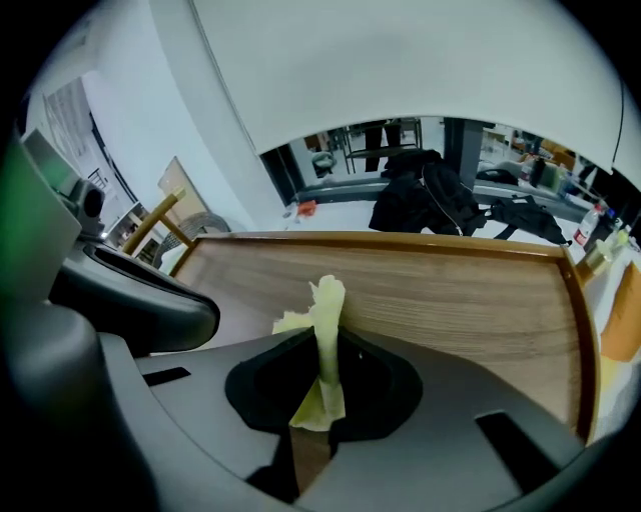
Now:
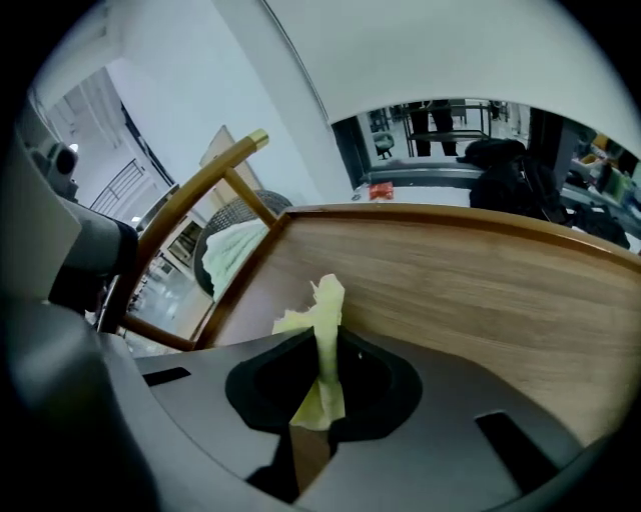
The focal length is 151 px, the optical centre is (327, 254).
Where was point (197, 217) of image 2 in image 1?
[156, 235]
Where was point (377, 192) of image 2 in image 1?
[303, 209]
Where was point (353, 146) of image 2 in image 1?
[283, 171]
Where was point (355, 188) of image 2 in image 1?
[286, 206]
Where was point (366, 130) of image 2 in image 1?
[300, 154]
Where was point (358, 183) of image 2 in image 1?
[288, 202]
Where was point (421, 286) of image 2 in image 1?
[221, 274]
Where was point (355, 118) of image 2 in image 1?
[287, 145]
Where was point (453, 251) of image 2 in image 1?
[239, 256]
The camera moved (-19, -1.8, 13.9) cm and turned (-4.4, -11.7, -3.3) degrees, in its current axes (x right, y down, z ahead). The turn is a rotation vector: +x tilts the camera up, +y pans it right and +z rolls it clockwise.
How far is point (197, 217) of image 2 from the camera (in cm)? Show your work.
In image 1: (156, 235)
Lens distortion: too large to triangulate
Estimated depth ≈ 110.8 cm
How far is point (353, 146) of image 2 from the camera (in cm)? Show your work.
In image 1: (283, 171)
Lens distortion: too large to triangulate
Estimated depth ≈ 66.9 cm
